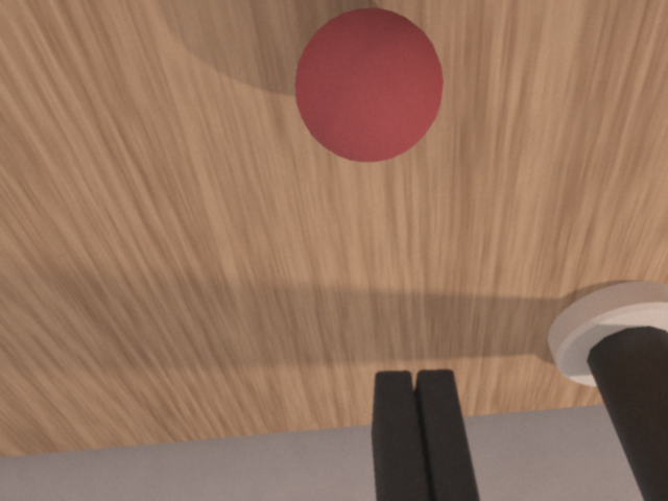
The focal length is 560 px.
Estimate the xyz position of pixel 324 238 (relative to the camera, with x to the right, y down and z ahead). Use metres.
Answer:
(-0.005, -0.007, 0.312)

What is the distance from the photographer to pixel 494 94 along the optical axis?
9.97 inches

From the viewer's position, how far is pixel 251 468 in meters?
0.503

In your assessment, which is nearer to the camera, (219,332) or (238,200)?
(238,200)

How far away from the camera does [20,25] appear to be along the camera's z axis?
22.5 cm

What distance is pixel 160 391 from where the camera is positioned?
16.31 inches

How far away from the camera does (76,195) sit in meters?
0.285

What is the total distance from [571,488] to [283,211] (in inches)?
13.70

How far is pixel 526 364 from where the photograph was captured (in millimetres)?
406

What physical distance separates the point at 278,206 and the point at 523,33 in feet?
0.461

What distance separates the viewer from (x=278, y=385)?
0.414 meters

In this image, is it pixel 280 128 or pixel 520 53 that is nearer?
pixel 520 53

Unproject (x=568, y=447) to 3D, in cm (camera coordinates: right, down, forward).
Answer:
(20.1, 16.9, 48.4)

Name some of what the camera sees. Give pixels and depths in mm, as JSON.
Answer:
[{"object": "ball", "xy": [368, 85], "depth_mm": 190}]

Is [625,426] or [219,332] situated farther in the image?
[219,332]

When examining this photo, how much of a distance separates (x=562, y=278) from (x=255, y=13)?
0.768ft

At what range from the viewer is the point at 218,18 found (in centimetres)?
22.5
